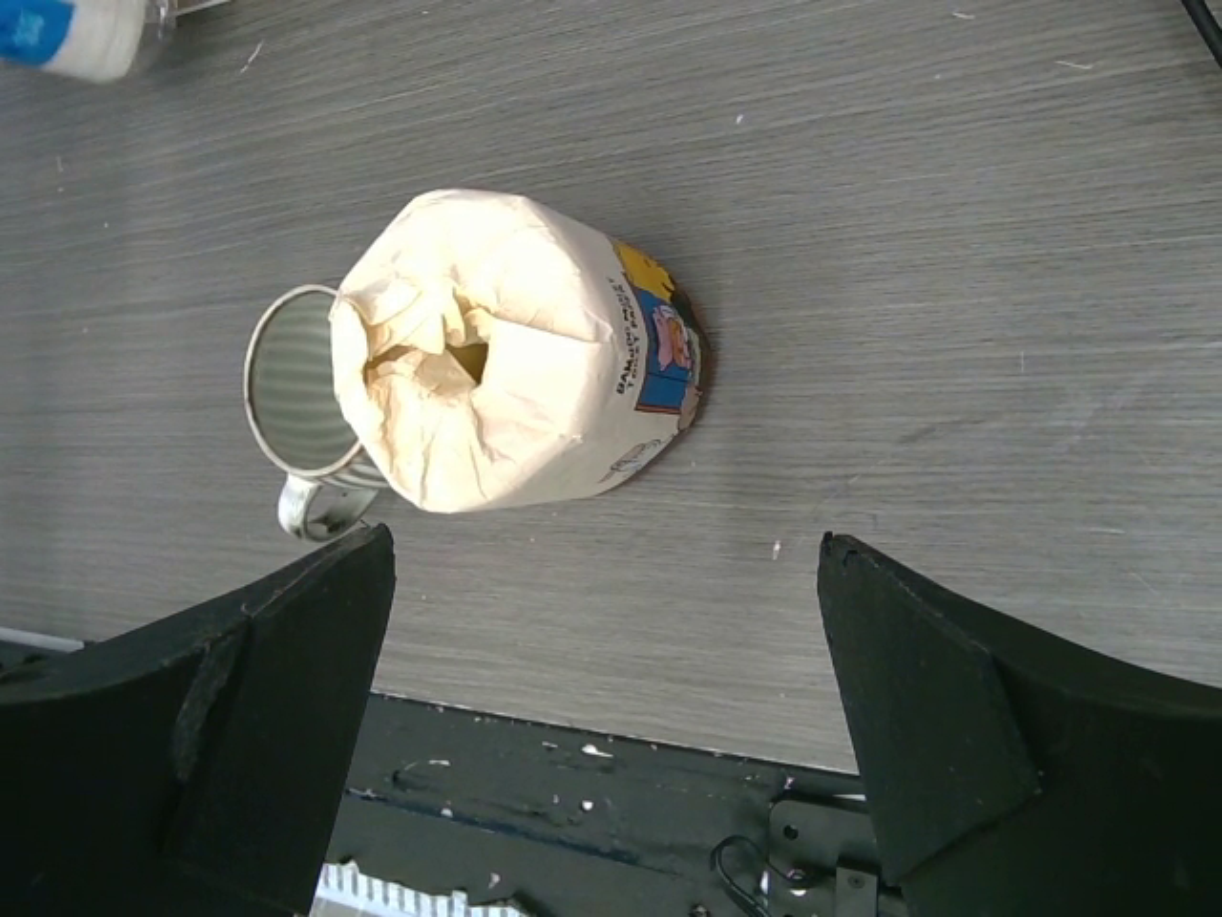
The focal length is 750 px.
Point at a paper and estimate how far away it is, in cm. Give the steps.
Location: (520, 358)
Edge pixels: (502, 196), (533, 502)
Span in pixels = √((533 - 502)² + (502 - 196)²) = 308 px
Actual span ≈ 10.6 cm
Distance = focal length × actual span / span in pixels = 750 × 10.6 / 308 = 25.8 cm
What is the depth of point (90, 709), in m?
0.064
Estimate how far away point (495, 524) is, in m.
0.384
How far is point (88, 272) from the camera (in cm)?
50.2
